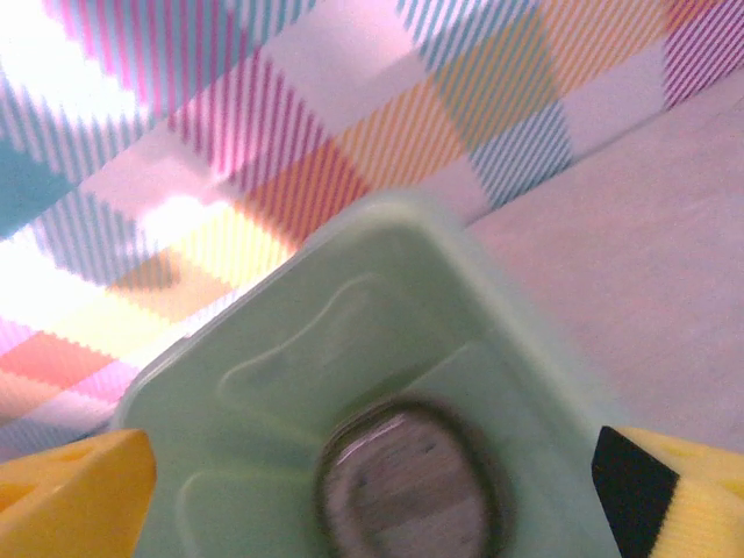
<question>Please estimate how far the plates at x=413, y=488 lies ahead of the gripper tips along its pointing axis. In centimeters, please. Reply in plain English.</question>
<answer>17.4cm from the fingertips.</answer>
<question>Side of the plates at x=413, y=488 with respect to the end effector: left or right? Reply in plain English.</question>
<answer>For the plates at x=413, y=488, it's right.</answer>
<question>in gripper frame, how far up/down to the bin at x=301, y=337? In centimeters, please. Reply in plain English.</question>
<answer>The gripper should go 10.5cm down.</answer>
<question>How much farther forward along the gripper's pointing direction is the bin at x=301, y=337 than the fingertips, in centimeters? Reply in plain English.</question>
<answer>About 20.1cm, forward only.</answer>
